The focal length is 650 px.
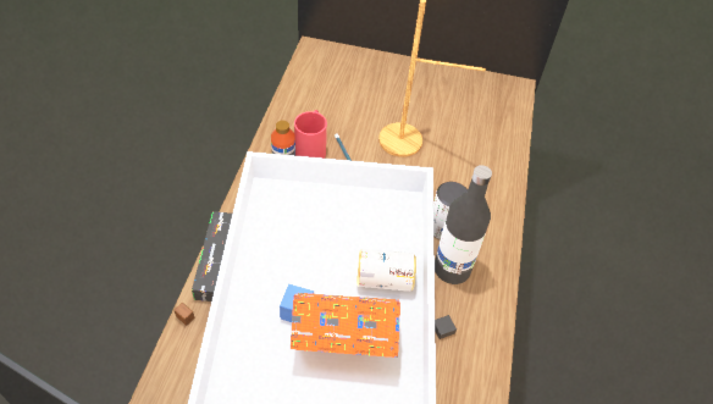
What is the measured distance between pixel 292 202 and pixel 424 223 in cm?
28.7

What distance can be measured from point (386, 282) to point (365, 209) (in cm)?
21.7

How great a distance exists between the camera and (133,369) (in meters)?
1.854

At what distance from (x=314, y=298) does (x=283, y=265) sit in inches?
7.94

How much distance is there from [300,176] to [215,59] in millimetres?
1450

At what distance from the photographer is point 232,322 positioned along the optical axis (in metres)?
1.228

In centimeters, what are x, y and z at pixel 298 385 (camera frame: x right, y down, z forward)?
(-10.3, 32.3, 116.4)

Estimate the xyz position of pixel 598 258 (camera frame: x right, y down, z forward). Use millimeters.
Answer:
(796, 183, 2190)

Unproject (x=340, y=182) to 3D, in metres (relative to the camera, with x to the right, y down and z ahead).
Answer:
(-0.037, -0.043, 1.440)

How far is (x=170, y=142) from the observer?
7.843ft

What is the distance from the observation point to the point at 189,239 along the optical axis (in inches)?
83.97

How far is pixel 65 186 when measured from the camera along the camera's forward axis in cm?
223.6

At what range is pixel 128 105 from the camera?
2.495m

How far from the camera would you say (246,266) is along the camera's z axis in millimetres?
1304

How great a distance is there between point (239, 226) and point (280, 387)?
33.8cm

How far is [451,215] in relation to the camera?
1180 millimetres

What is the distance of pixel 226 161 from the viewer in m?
2.348
